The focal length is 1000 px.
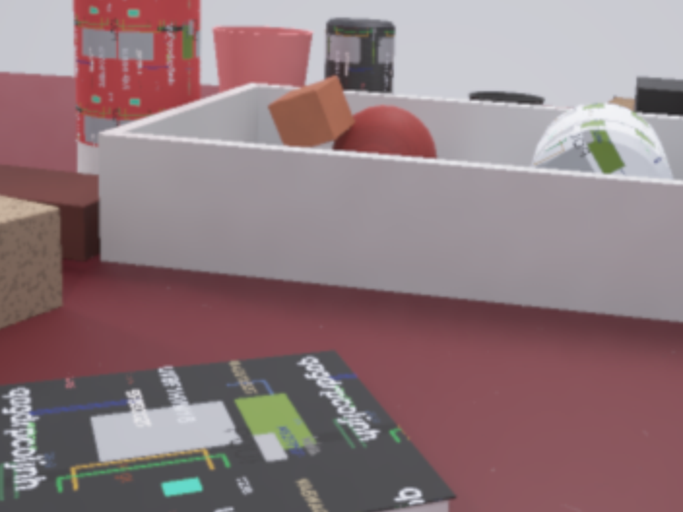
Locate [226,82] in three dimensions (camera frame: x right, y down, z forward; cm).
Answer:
(-9.9, -15.1, 87.6)

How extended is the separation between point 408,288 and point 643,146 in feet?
0.514

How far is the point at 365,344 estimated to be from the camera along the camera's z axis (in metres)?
0.486

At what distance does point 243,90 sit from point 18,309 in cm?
33.0

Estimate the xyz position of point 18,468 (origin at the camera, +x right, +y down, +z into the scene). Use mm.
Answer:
(-106, 70, 347)

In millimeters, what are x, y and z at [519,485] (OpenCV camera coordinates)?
(64, 82, 360)

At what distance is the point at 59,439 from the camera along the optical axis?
36.7cm

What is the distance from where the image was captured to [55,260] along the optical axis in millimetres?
515

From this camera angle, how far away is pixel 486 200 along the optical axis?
53.5 cm

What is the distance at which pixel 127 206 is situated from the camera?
58.8 cm

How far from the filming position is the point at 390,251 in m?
0.556

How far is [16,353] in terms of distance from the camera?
0.466 meters

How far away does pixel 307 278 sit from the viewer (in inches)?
22.55

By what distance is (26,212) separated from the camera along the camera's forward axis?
19.63 inches
